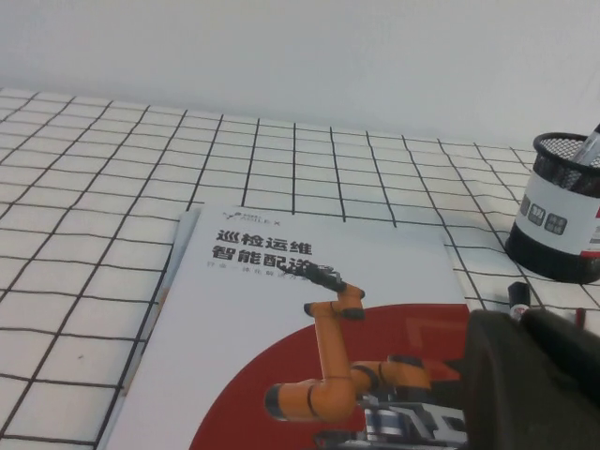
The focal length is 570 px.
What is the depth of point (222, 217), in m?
0.488
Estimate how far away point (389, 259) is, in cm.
46.6
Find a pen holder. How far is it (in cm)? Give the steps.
Location: (553, 241)
Opposite edges: (552, 133), (552, 277)
Span in the image = 277 - 133 = 144 px
Real span: about 12.4 cm
Distance from the camera = focal length * real span / span in the image = 570 * 12.4 / 144 = 49.1 cm
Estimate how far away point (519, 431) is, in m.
0.069
